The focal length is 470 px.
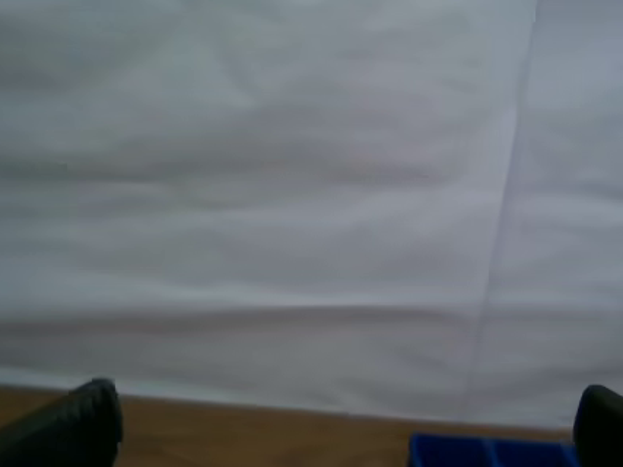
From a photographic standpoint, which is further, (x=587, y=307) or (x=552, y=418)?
(x=552, y=418)

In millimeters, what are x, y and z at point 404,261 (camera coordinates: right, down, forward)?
(129, 39, 643)

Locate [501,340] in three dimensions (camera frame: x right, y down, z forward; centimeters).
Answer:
(27.6, 15.6, 66.7)

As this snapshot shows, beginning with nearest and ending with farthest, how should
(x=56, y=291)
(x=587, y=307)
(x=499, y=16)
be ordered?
(x=499, y=16) → (x=587, y=307) → (x=56, y=291)

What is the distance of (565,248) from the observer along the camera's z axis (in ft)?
2.05

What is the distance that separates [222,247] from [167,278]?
0.10m

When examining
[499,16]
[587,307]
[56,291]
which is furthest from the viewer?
[56,291]

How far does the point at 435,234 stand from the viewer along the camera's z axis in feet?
2.07

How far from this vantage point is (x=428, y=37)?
22.36 inches

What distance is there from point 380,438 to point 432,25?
56.5 centimetres

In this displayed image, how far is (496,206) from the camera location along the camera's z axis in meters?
0.61

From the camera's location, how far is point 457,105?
0.59 meters

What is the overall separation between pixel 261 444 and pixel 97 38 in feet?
1.88

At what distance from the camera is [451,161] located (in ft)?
1.98

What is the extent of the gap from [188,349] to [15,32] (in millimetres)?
472

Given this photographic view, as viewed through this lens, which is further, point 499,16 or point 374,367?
point 374,367

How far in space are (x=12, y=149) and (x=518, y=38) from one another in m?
0.67

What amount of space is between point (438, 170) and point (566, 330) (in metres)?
0.30

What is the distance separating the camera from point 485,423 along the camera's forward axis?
715 millimetres

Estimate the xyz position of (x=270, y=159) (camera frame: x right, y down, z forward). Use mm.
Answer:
(-52, -95, 620)

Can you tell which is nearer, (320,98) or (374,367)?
(320,98)

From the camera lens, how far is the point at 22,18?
60.1 centimetres

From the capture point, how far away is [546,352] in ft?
2.19
